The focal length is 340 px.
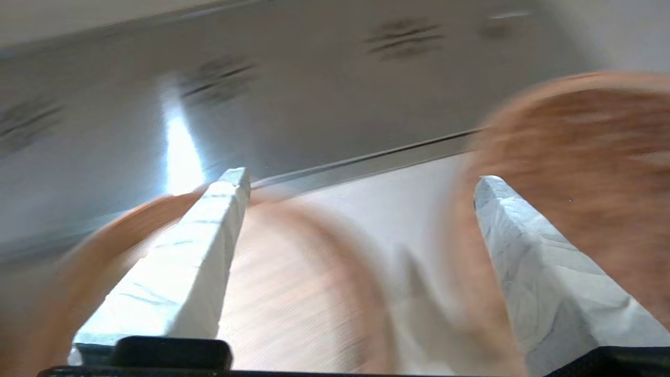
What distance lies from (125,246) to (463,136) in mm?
336

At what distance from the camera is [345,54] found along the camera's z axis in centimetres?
43.1

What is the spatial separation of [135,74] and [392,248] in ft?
1.302

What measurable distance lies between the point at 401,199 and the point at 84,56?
1.567ft

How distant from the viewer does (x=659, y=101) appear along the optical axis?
26.1 cm

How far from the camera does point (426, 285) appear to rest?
0.984 ft

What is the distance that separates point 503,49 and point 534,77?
0.179ft

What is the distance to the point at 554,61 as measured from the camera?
40.0cm

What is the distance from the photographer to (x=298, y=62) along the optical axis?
1.412 ft

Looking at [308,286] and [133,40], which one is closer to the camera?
[308,286]

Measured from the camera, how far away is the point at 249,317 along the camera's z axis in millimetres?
290

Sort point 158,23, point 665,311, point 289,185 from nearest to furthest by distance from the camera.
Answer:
point 665,311
point 289,185
point 158,23

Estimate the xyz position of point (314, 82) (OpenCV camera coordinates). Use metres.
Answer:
(-0.026, -0.133, 0.411)

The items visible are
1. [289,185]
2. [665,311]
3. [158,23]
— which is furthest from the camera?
[158,23]

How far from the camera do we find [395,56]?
16.62 inches

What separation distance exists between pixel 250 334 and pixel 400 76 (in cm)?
32.3

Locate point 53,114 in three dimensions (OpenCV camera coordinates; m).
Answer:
(-0.352, -0.097, 0.417)

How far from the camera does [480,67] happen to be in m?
0.404

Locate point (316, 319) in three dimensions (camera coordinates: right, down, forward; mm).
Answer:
(-16, 107, 284)

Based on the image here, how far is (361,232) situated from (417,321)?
0.303 feet

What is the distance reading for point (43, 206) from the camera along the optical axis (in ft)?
1.156

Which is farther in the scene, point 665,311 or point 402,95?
point 402,95

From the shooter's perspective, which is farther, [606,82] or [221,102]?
[221,102]
